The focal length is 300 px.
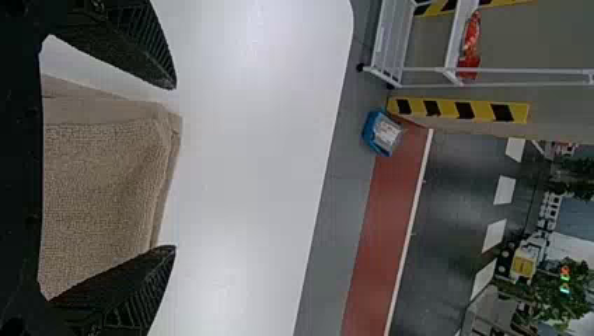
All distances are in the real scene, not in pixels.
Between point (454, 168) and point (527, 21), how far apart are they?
216.9 cm

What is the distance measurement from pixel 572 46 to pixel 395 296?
2.364 metres

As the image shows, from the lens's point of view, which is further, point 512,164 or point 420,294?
point 512,164

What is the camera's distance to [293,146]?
36.7 cm

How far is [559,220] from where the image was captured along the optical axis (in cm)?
1079.4

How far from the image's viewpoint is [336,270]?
2.021m

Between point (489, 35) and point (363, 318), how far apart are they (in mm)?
2207

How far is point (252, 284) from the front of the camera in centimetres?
36.3

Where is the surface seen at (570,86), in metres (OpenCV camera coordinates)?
(1.310, -0.387, 1.439)

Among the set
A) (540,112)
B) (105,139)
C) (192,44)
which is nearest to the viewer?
(105,139)

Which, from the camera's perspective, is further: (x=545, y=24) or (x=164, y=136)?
(x=545, y=24)

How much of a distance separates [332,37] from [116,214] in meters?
0.308

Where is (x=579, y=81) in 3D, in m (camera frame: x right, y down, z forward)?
(1.240, -0.374, 1.322)

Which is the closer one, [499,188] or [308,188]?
[308,188]

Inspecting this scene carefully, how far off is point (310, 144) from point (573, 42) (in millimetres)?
1795

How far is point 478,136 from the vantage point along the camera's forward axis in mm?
3985

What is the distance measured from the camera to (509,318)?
7.477m

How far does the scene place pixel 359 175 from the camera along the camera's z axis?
2017mm

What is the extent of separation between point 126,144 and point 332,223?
1.736m

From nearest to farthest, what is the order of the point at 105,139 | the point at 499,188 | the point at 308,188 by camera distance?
the point at 105,139 → the point at 308,188 → the point at 499,188

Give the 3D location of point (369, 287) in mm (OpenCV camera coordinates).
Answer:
(582, 978, 2444)

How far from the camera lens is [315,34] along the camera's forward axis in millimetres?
358

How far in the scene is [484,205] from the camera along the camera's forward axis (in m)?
5.052
